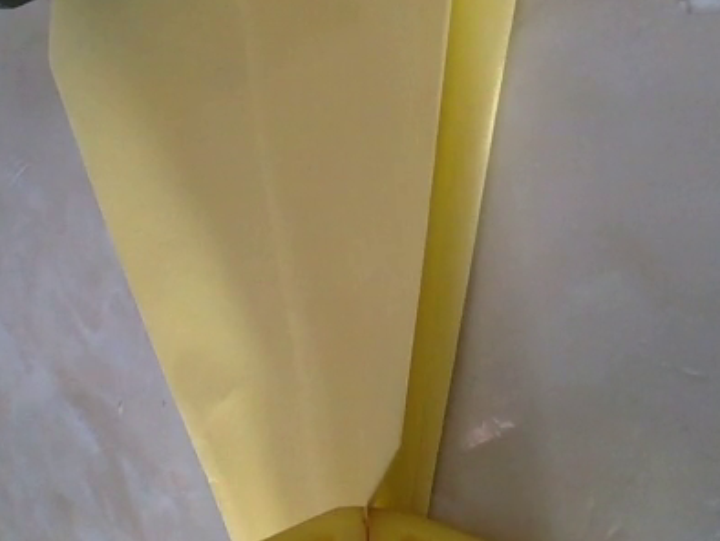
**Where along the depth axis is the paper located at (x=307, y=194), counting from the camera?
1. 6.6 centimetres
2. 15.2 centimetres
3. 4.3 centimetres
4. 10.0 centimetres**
4.

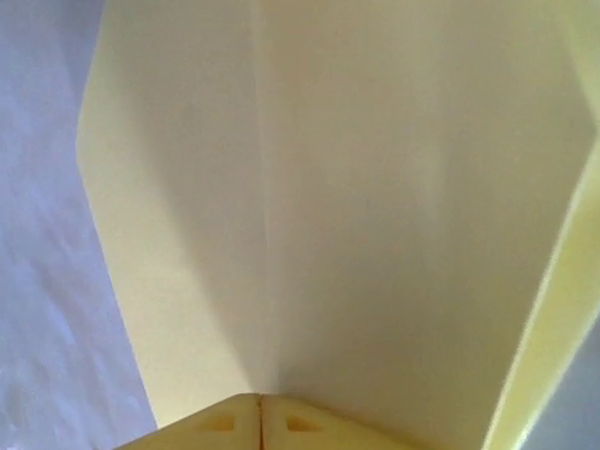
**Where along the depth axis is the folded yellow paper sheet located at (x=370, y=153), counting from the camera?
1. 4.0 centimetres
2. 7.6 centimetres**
2.

